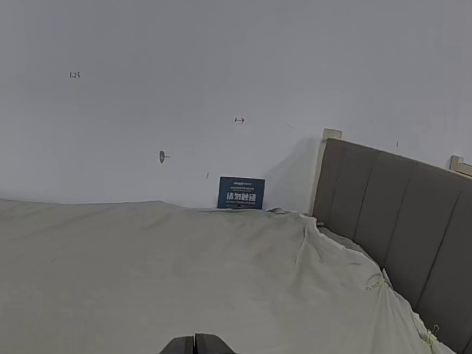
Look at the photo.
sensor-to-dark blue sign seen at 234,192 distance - 117.9 centimeters
